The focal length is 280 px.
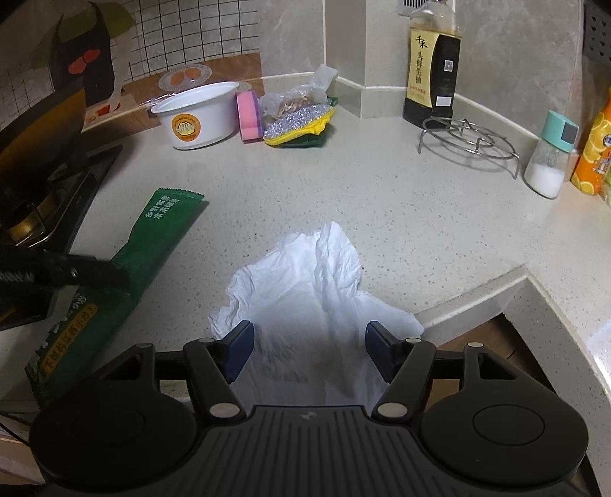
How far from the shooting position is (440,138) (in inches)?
15.32

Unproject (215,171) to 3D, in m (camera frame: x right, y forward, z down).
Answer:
(-0.118, 0.336, -0.110)

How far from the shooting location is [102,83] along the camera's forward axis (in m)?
0.41

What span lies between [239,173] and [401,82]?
14.26 inches

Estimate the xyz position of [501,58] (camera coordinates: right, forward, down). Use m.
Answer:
(0.331, 0.308, -0.341)

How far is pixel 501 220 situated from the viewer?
25.5cm

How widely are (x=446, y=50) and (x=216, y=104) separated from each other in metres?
0.37

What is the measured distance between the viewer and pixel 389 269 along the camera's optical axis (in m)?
0.21

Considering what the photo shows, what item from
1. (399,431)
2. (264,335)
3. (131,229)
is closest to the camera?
(399,431)

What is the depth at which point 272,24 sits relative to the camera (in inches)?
17.92

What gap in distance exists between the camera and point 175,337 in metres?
0.17

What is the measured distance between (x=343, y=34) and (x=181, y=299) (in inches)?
21.76

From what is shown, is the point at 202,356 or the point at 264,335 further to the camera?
the point at 264,335

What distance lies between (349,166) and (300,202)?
9.7 cm

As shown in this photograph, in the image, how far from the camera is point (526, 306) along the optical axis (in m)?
0.20

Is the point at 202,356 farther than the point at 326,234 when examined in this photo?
No

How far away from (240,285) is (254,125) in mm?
289

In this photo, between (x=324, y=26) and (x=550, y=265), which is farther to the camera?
(x=324, y=26)

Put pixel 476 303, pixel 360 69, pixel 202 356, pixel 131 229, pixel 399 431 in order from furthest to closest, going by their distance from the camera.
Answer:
pixel 360 69, pixel 131 229, pixel 476 303, pixel 202 356, pixel 399 431

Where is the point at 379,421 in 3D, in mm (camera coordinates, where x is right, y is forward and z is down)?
(16, 54, 36)

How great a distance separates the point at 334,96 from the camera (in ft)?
1.73

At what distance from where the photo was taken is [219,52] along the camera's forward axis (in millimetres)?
468

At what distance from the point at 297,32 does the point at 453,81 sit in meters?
0.36
